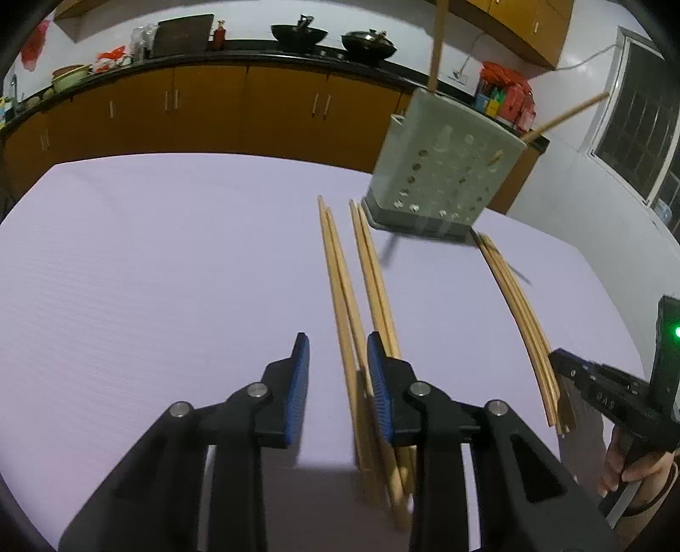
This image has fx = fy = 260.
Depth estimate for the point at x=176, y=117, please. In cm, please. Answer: Approx. 95.3cm.
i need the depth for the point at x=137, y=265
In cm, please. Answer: Approx. 16.4cm.
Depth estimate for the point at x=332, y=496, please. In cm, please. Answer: Approx. 10.1cm.
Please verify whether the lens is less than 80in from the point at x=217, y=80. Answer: Yes.
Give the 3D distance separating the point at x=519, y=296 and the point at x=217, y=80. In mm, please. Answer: Approx. 1389mm.
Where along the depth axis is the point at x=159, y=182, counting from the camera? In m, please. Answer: Approx. 0.237m.
